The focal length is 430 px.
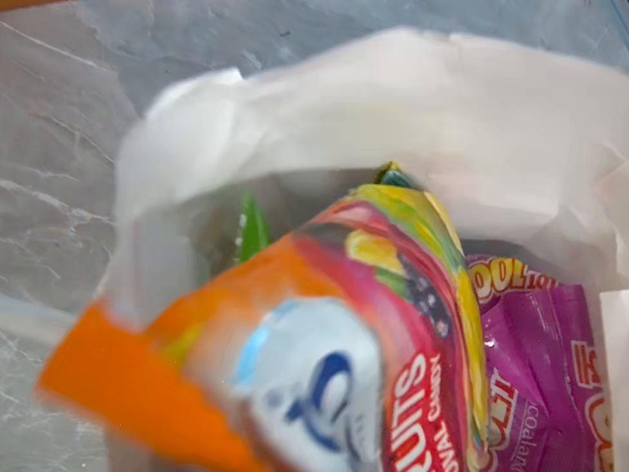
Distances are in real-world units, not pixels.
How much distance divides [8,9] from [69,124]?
0.15m

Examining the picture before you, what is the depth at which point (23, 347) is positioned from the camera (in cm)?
35.4

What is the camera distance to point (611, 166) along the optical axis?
0.365ft

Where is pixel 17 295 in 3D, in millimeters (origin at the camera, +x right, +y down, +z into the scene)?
(-219, 44, 368)

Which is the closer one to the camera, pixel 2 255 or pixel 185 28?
pixel 2 255

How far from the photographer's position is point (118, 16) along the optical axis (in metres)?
0.45

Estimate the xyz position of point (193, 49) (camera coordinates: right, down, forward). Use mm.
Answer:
(-106, -158, 439)

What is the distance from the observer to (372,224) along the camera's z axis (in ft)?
0.35

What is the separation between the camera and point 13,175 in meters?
0.40

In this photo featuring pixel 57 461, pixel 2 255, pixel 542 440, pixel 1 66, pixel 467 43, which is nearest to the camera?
pixel 467 43

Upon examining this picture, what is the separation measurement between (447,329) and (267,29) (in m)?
0.40

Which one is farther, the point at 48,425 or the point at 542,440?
the point at 48,425

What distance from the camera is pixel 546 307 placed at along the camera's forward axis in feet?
0.57

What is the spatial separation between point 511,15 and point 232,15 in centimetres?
28.2

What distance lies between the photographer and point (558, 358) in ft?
0.55

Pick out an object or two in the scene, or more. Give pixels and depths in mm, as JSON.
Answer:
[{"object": "purple packet", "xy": [539, 418], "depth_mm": 165}]

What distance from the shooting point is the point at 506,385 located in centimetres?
17.1

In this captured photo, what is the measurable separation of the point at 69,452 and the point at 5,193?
200mm
